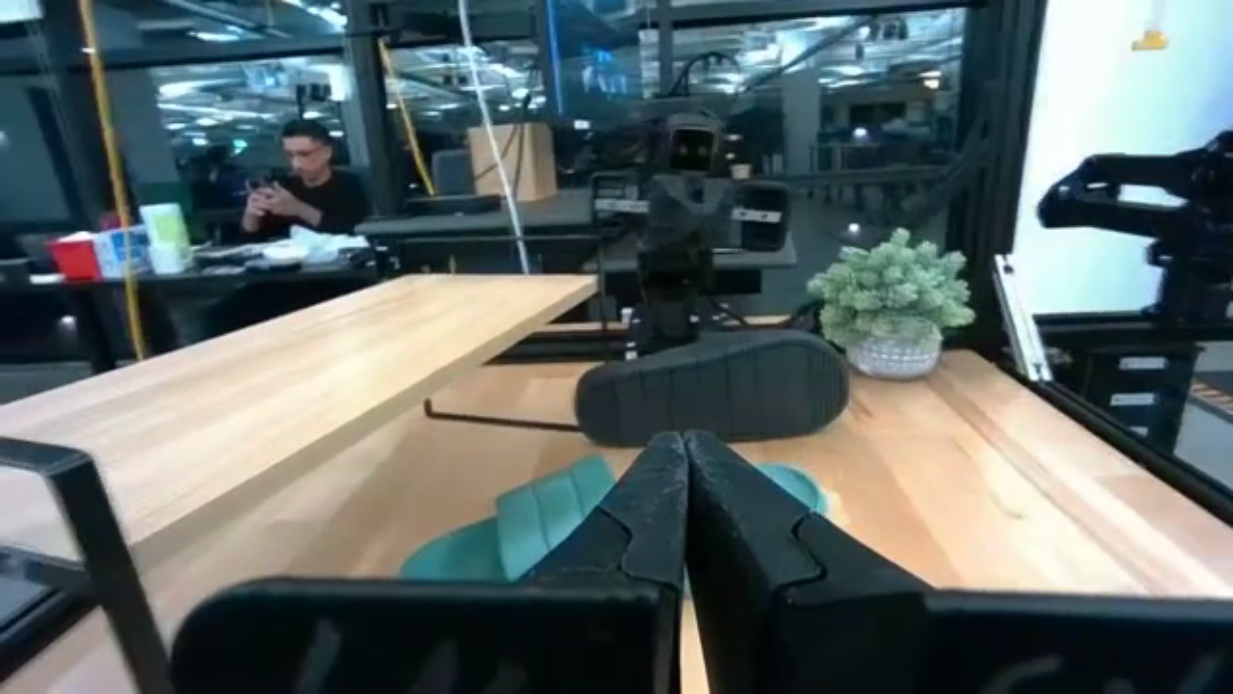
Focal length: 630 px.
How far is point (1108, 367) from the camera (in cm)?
73.9
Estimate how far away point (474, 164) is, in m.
1.352
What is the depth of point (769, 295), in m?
1.029
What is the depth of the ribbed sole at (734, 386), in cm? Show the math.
Actual size: about 23.6 cm
Edge pixels: (576, 394), (847, 381)
Apparent size = sqrt((847 - 576)^2 + (394 - 381)^2) = 271 px
Depth = focal length * actual size / apparent size = 630 * 23.6 / 271 = 54.9 cm
